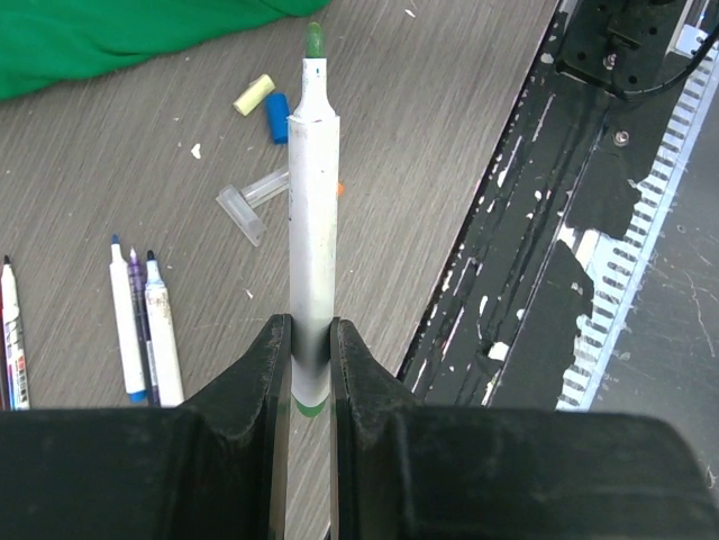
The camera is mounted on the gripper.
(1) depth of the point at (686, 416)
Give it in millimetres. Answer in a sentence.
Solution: The point at (686, 416) sits 356 mm from the camera.
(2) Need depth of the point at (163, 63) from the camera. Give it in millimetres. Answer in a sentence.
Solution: From the look of it, the point at (163, 63) is 330 mm from the camera.
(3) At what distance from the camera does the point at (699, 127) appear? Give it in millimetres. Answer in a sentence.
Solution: Relative to the camera, the point at (699, 127) sits at a depth of 375 mm.
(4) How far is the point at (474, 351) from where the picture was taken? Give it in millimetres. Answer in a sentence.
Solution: In this image, the depth of the point at (474, 351) is roughly 343 mm.
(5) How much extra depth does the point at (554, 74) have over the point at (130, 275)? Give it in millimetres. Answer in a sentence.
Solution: Depth-wise, the point at (554, 74) exceeds the point at (130, 275) by 55 mm.
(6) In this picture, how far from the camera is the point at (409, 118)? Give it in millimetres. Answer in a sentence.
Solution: The point at (409, 118) is at a depth of 350 mm.
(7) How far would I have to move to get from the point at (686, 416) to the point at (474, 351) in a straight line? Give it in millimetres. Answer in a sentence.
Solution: A string stretched from the point at (686, 416) to the point at (474, 351) would measure 155 mm.
